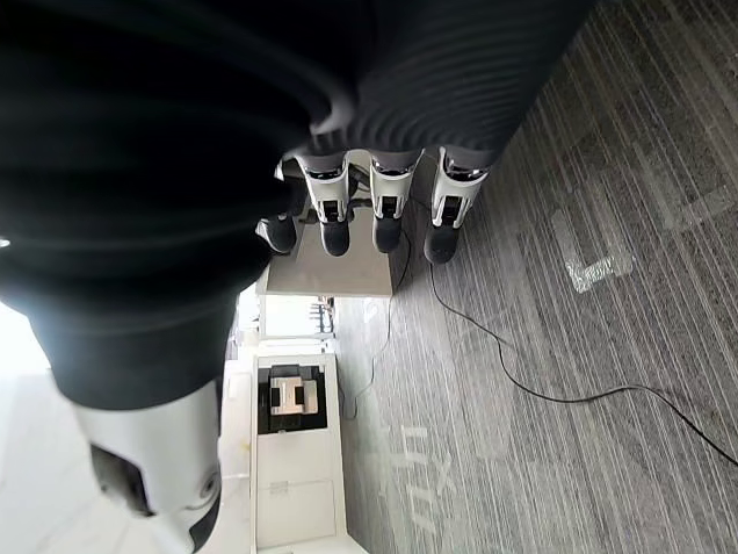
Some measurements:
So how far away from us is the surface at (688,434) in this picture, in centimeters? 63.9 cm
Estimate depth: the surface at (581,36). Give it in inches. 36.9 in
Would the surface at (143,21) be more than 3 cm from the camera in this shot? yes
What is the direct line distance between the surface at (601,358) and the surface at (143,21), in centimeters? 98.2 cm
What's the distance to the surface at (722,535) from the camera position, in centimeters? 57.2 cm
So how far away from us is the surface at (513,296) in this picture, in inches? 43.1 in
